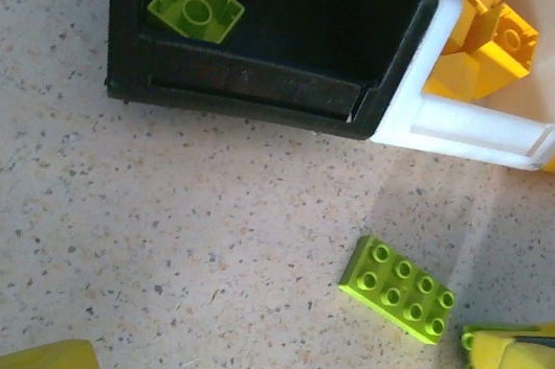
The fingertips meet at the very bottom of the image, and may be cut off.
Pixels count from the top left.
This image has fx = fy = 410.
How far forward until the jaws are level with the white bin near (515, 128)?
15.2 centimeters
How far sideways must you move the gripper to be aligned with the white bin near (515, 128)?
11.8 centimeters to the right
For the gripper to line up with the white bin near (515, 128), what vertical move in the gripper frame is needed?
1.4 centimeters up
